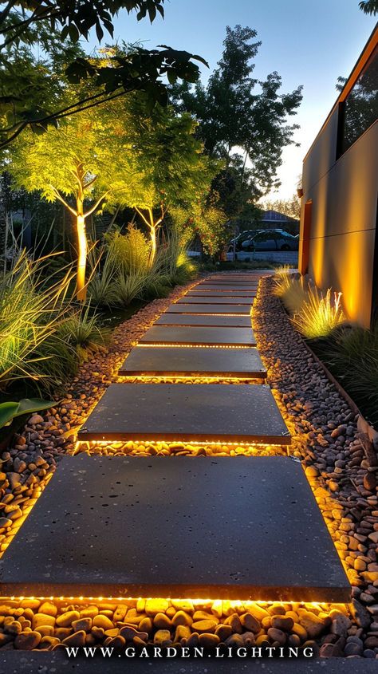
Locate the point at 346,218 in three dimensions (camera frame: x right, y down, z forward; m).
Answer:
(1.81, -1.37, 5.52)

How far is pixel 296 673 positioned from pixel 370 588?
1.52ft

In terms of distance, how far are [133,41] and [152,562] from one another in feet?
18.8

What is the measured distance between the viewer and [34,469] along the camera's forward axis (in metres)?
2.29

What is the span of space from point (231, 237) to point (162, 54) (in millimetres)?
16751

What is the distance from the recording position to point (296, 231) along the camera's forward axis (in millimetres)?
27031

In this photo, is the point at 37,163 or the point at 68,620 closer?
the point at 68,620

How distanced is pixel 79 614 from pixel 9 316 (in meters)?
2.11

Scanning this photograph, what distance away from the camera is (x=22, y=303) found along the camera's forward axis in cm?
340

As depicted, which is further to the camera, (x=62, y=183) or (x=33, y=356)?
(x=62, y=183)

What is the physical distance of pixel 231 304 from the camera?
24.2 ft

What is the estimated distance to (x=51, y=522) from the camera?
5.66ft

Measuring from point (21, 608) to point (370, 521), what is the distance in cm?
127

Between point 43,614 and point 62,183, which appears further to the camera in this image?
point 62,183

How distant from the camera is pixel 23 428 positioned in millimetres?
2717

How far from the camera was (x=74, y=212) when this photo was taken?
20.4ft

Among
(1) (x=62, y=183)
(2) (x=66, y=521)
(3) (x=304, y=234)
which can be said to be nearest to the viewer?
(2) (x=66, y=521)

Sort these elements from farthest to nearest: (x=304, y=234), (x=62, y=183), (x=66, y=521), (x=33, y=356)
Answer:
(x=304, y=234) → (x=62, y=183) → (x=33, y=356) → (x=66, y=521)

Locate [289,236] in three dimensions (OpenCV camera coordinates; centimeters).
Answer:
(516, -518, 2470)

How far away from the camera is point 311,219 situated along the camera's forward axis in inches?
361

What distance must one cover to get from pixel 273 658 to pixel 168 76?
1898mm

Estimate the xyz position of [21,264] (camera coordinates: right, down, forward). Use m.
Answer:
(-1.32, -0.57, 3.76)

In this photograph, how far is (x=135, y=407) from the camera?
2867 millimetres
